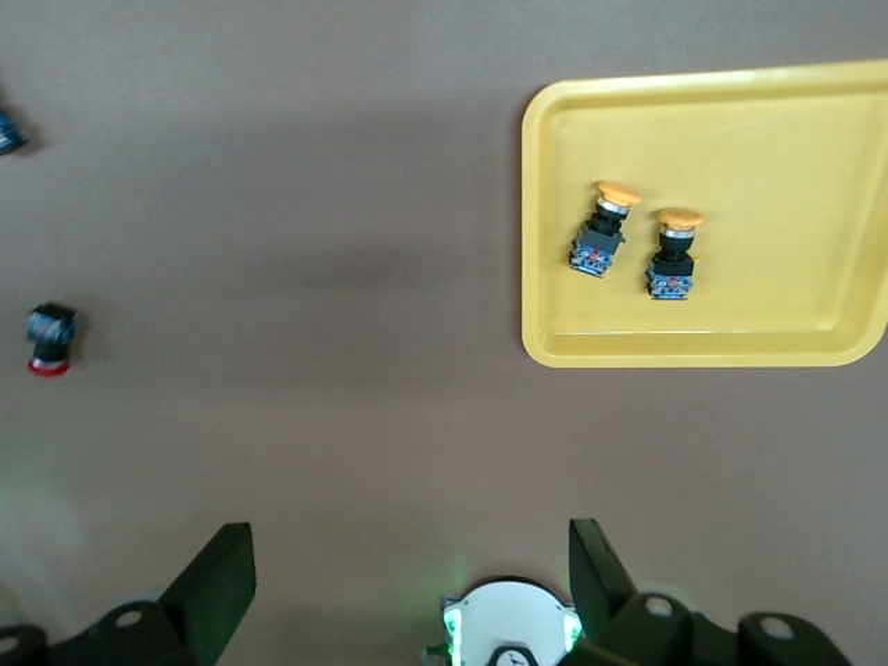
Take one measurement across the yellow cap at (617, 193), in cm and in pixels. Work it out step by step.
Actual size: about 3.7 cm
Opposite edges: (598, 184), (636, 203)
Size in pixels = sqrt((636 - 598)^2 + (203 - 184)^2) = 42 px
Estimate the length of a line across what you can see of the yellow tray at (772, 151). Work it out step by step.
Actual size: about 26.2 cm
Opposite edges: (704, 73), (706, 365)
Size in pixels = sqrt((706 - 704)^2 + (365 - 73)^2) = 292 px
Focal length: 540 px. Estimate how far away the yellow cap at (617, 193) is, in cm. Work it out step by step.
Depth = focal length * actual size / size in pixels = 540 * 3.7 / 42 = 47.6 cm
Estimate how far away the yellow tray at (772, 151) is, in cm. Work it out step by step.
Depth = focal length * actual size / size in pixels = 540 * 26.2 / 292 = 48.5 cm
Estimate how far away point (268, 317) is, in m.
0.576
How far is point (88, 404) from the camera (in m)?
0.655
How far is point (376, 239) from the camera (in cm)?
52.7
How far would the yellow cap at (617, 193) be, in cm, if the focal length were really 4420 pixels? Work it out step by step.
Depth = focal length * actual size / size in pixels = 4420 * 3.7 / 42 = 389.4 cm
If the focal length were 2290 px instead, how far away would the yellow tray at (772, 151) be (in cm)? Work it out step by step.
Depth = focal length * actual size / size in pixels = 2290 * 26.2 / 292 = 205.5 cm
